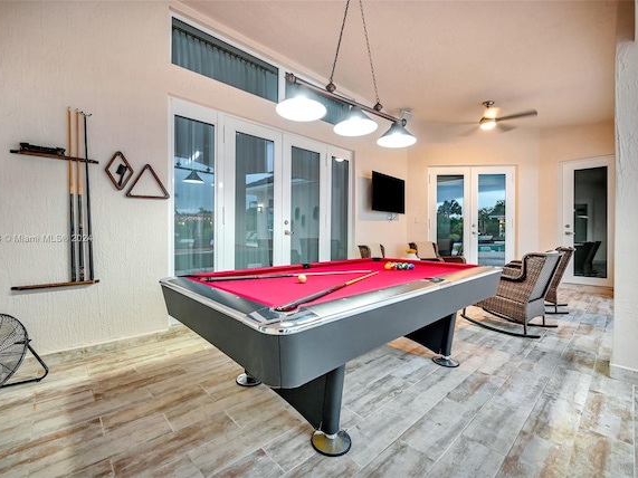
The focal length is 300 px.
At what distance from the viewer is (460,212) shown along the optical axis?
235 inches

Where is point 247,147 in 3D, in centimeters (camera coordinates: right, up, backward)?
(-84, 106, -350)

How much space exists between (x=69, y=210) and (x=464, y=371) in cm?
317

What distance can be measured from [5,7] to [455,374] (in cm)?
404

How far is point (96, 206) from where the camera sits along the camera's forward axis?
2.40 metres

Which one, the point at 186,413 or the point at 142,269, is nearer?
the point at 186,413

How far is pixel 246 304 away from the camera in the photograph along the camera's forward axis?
1.18m

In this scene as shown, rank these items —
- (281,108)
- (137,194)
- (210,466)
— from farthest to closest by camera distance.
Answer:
(137,194) > (281,108) > (210,466)

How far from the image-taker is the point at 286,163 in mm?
3907

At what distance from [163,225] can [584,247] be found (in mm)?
6845

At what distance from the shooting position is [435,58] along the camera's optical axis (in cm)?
365

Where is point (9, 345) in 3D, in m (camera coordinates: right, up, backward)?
(-1.99, -0.68, -1.87)

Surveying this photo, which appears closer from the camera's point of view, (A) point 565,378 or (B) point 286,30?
(A) point 565,378

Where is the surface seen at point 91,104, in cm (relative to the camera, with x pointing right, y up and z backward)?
(-182, 107, -236)

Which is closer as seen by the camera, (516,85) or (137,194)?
(137,194)

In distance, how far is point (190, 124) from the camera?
3.02 metres

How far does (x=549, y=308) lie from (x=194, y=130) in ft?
15.9

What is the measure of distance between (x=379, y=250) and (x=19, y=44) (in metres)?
4.56

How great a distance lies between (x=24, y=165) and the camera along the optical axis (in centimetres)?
210

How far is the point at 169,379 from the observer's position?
2.01m

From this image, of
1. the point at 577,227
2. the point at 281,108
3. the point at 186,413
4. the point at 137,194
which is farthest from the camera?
the point at 577,227

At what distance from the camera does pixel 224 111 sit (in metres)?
3.20

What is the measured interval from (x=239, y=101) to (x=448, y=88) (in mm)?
2975
